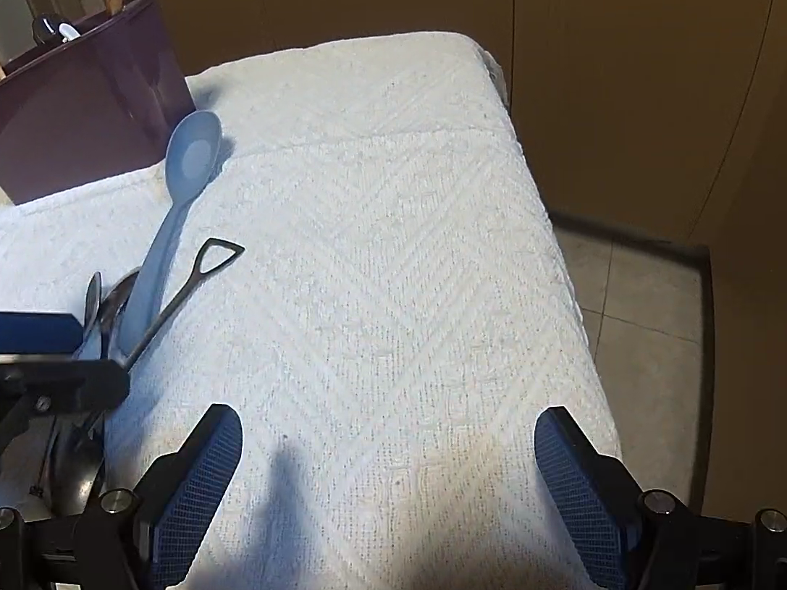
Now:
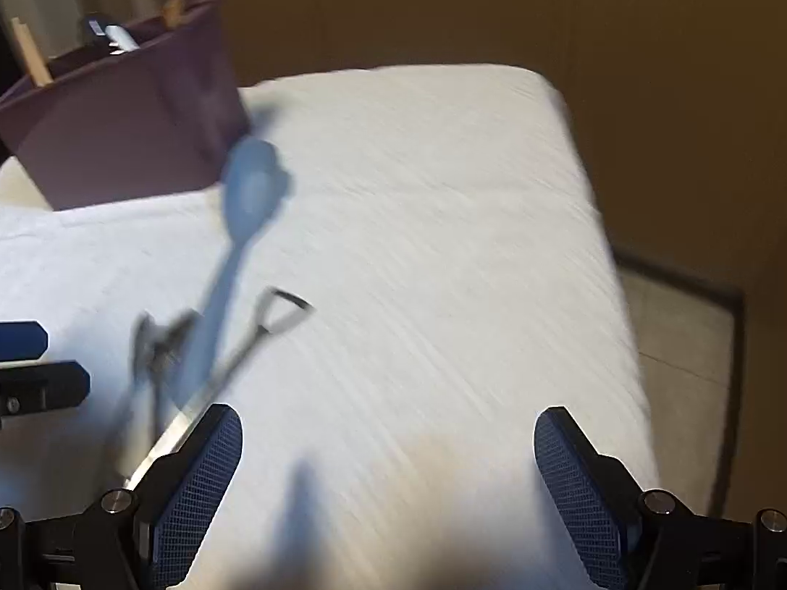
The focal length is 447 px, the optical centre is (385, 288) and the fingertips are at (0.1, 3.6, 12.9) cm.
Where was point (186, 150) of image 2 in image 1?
[134, 132]
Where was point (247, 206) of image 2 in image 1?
[188, 172]
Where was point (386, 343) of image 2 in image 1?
[313, 273]
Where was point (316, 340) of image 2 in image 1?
[248, 277]
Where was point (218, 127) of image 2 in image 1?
[163, 110]
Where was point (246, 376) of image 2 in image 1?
[183, 316]
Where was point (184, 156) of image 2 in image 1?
[132, 138]
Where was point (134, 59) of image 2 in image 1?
[81, 46]
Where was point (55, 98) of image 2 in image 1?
[11, 93]
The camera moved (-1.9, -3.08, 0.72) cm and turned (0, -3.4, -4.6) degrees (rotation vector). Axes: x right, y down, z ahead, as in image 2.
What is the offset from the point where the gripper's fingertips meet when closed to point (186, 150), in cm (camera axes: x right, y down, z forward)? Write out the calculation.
In image 1: (134, 132)
Lens distortion: too large to triangulate
Depth ≈ 23.1 cm
Right of the camera ≈ -11.5 cm
Down from the camera ≈ -8.0 cm
From the fingertips = (right, down, depth) - fingertips = (-11.5, -8.0, 23.1) - (0.1, 3.6, 12.9) = (-11.6, -11.6, 10.2) cm
Between the fingers? no
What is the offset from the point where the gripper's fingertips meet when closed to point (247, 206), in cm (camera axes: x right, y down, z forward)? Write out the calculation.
In image 1: (188, 172)
Lens distortion: too large to triangulate
Depth ≈ 22.7 cm
Right of the camera ≈ -7.3 cm
Down from the camera ≈ -4.4 cm
From the fingertips = (right, down, depth) - fingertips = (-7.3, -4.4, 22.7) - (0.1, 3.6, 12.9) = (-7.4, -8.0, 9.8) cm
Between the fingers? no
